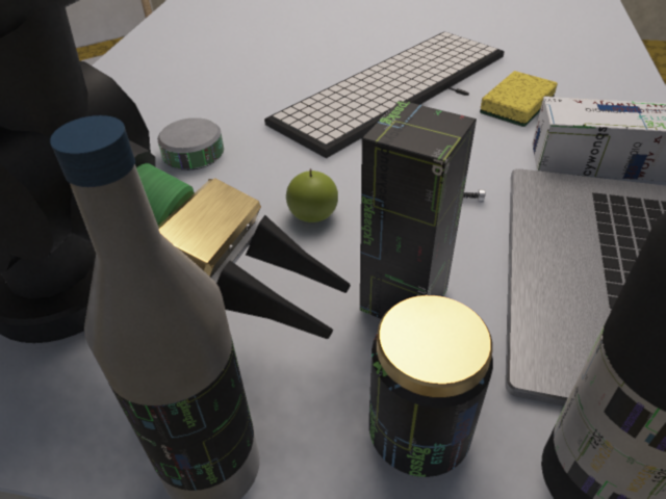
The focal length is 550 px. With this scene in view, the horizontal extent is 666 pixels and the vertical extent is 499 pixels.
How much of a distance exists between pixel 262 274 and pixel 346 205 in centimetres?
14.8

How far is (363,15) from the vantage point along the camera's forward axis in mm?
1130

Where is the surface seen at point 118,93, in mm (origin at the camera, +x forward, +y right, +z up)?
(426, -166, 121)

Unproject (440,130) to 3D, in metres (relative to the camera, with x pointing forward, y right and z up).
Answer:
(0.420, 0.082, 0.091)

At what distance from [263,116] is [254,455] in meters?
0.55

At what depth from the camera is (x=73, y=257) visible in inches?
20.65

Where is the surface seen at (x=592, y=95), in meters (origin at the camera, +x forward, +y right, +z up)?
(0.862, 0.406, 0.242)

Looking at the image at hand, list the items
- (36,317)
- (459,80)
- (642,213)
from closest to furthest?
(36,317) → (642,213) → (459,80)

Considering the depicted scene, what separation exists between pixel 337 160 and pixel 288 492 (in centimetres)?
44.9

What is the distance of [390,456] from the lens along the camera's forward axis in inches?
16.49

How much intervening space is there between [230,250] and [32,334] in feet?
0.81

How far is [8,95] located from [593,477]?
451mm

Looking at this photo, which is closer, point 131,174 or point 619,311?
point 131,174

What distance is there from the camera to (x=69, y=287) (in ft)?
1.75

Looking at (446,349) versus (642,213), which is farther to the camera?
(642,213)

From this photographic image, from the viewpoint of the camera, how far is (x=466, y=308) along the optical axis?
15.23 inches

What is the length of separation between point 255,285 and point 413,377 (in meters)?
0.13

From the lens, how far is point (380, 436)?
415 millimetres

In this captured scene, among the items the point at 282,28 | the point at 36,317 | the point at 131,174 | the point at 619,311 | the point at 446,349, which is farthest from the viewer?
the point at 282,28

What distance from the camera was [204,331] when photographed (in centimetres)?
29.5

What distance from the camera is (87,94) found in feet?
1.34

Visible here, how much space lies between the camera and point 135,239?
25.8cm

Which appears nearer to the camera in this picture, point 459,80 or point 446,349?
point 446,349
